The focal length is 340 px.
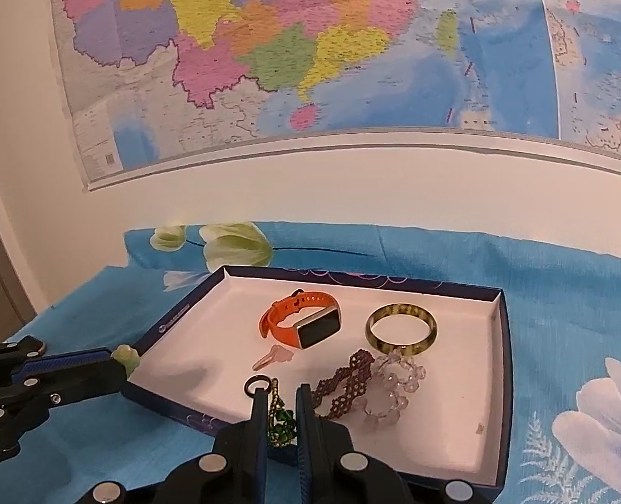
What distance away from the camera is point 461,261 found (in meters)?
0.341

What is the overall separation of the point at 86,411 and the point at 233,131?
366mm

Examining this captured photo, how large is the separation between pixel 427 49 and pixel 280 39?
16.0 cm

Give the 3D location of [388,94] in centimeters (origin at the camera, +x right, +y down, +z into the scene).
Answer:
(8.3, -16.8, 32.5)

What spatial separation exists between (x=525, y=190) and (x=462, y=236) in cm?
8.9

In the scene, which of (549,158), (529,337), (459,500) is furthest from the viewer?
(549,158)

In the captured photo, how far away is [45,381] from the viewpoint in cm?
11.0

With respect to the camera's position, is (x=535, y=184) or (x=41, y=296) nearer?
(x=535, y=184)

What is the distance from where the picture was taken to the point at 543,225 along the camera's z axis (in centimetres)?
30.7

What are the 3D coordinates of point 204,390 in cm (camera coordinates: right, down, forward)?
(-8.5, 11.0, 24.7)

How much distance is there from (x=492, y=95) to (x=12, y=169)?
1.205 meters

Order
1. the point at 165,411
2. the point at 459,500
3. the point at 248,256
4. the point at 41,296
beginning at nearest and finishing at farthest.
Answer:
the point at 459,500 < the point at 165,411 < the point at 248,256 < the point at 41,296

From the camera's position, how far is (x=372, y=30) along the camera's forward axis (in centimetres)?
29.6

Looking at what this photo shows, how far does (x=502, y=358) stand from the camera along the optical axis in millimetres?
210

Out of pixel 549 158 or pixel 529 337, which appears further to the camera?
pixel 549 158

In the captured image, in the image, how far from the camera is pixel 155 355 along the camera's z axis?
28.1 centimetres

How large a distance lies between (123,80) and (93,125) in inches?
5.16

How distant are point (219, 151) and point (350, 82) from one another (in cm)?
20.1

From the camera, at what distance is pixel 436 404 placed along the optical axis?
0.676ft

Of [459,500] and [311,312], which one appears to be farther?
[311,312]

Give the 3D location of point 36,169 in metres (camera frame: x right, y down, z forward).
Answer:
(-0.714, -0.264, 0.679)

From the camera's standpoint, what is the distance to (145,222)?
569 mm

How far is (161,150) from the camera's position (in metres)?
0.481
